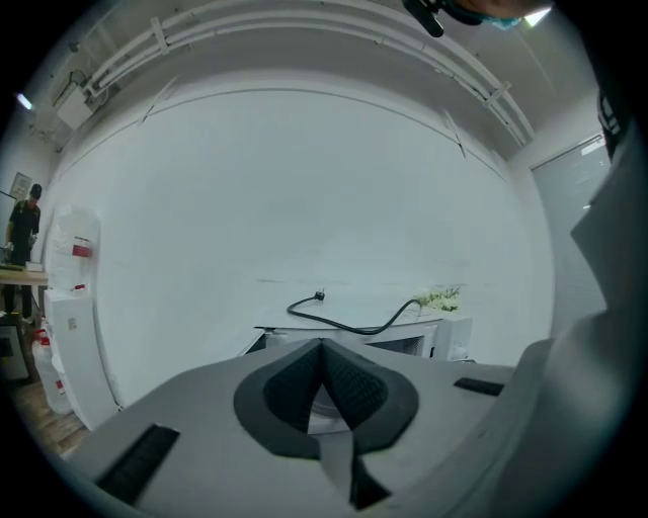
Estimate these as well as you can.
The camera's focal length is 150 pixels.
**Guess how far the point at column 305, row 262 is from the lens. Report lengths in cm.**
55

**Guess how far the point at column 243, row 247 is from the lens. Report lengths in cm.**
52

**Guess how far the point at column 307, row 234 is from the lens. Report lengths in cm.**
57

